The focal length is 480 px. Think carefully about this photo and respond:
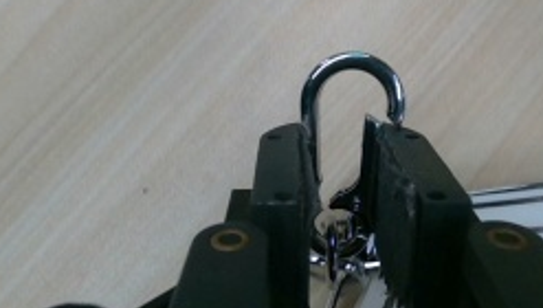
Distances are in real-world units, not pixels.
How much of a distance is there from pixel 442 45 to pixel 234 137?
75 mm

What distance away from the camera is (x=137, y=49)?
0.164m

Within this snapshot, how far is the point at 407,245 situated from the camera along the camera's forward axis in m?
0.078

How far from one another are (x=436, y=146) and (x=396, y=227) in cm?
7.3

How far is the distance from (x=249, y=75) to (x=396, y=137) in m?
0.074

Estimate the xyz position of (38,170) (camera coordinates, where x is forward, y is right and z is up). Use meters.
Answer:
(0.160, -0.076, -0.005)

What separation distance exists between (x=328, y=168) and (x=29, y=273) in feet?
0.325

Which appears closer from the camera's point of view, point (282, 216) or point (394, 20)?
point (282, 216)

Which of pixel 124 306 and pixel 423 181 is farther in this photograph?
pixel 124 306

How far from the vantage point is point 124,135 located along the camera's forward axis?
0.160 meters

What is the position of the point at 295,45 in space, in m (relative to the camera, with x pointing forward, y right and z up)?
(0.159, 0.008, 0.037)

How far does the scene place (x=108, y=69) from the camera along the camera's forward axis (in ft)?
0.538

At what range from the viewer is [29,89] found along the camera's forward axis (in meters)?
0.165

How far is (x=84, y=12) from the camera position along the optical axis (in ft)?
0.553

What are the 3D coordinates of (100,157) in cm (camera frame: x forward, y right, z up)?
(15.9, -5.5, -0.1)

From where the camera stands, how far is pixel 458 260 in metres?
0.075

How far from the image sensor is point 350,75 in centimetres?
15.5

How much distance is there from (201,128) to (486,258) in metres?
0.109

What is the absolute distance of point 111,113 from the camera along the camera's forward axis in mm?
161

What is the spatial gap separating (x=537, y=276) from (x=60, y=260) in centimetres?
13.9

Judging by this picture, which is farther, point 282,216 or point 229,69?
point 229,69
